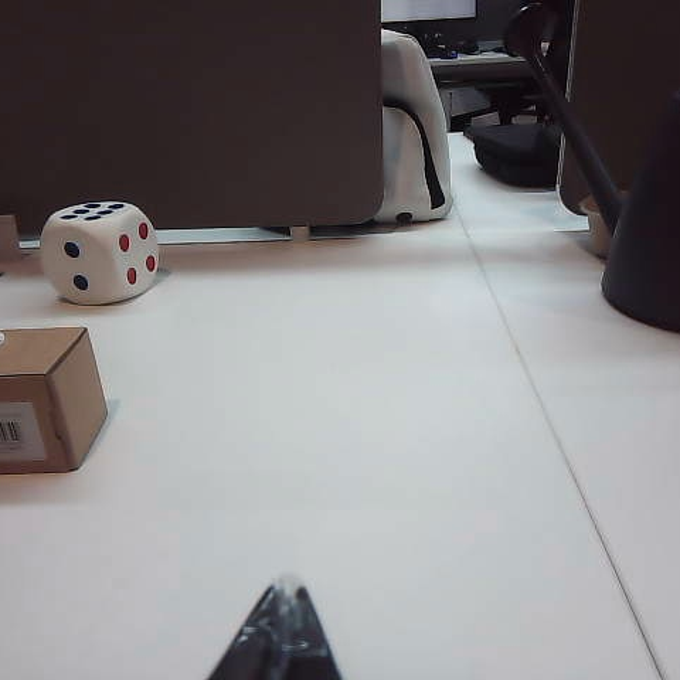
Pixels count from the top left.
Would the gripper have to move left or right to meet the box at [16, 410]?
left
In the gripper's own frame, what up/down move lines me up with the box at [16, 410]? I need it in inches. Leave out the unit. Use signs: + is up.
-5.8
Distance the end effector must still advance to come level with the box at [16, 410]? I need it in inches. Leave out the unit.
9.0
